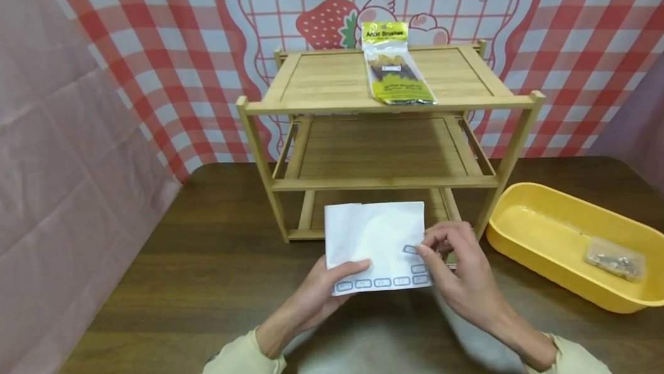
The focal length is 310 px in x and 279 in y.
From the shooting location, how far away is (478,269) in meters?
0.326

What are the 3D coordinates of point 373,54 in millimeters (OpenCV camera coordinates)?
(65, -233, 470)

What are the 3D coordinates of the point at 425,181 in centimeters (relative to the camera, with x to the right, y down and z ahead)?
(13.9, -0.9, 44.5)

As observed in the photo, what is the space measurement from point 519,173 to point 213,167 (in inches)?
28.87

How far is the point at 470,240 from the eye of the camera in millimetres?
353

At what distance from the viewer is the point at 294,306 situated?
14.20 inches

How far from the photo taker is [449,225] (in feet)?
1.225

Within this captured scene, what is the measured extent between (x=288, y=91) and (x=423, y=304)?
39.3 cm

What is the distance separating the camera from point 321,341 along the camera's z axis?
438 mm

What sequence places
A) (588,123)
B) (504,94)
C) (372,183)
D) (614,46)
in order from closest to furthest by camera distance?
(504,94) < (372,183) < (614,46) < (588,123)

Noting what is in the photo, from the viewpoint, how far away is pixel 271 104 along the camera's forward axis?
0.363m

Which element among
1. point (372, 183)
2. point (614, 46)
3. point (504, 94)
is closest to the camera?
point (504, 94)

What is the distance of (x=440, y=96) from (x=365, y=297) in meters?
0.345

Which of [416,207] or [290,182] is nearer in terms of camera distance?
[416,207]

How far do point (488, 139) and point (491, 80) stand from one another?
0.295 m

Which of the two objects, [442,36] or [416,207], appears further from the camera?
[442,36]

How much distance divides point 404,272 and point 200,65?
0.522 m

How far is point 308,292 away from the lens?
1.178ft

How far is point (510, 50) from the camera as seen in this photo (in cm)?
49.5

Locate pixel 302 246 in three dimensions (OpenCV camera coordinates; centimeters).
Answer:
(-5.3, 12.0, 56.4)

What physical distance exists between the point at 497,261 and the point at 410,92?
356mm

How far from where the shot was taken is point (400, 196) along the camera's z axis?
2.027 feet

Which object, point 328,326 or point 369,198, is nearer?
point 328,326
